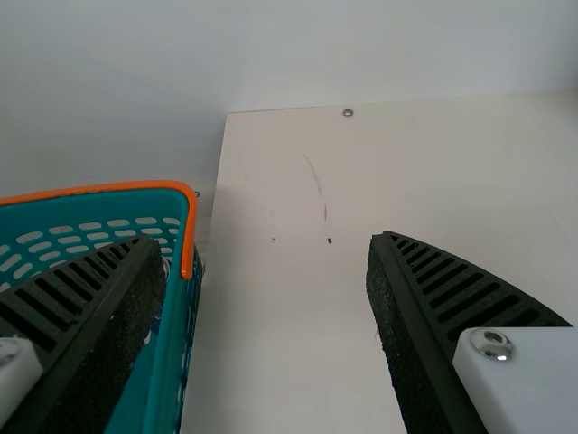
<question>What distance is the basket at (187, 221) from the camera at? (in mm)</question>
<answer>Approximately 308 mm.</answer>
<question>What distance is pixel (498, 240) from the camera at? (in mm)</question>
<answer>Approximately 347 mm.</answer>
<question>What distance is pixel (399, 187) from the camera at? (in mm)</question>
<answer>Approximately 396 mm.</answer>
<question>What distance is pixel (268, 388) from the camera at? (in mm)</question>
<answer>Approximately 283 mm.</answer>
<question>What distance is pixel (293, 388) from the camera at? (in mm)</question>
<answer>Approximately 282 mm.</answer>
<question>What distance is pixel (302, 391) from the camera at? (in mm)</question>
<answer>Approximately 280 mm.</answer>
